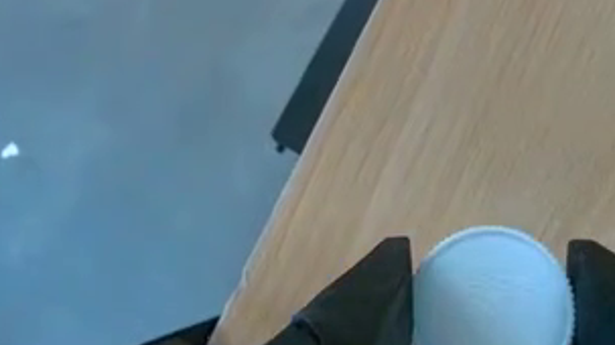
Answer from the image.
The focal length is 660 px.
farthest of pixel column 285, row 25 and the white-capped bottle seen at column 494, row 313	Pixel column 285, row 25.
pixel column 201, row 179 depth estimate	41.9 inches.
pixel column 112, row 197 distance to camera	44.4 inches.
